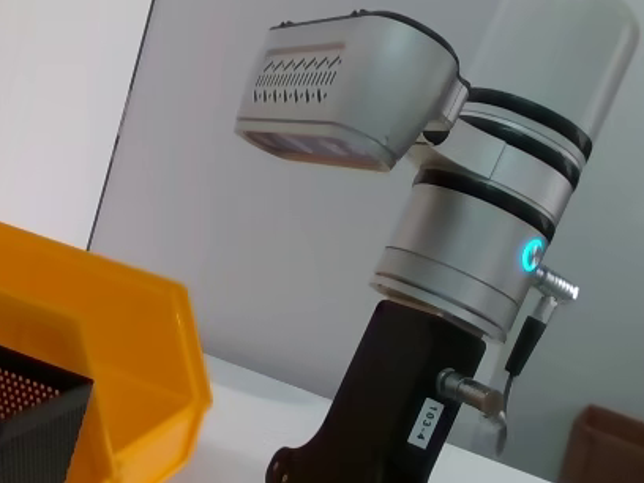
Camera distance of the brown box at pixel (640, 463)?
2377 mm
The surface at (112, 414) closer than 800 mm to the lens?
yes
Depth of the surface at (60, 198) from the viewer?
847 mm
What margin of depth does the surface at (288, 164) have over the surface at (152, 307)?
339 mm
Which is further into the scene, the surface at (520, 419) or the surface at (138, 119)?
the surface at (520, 419)
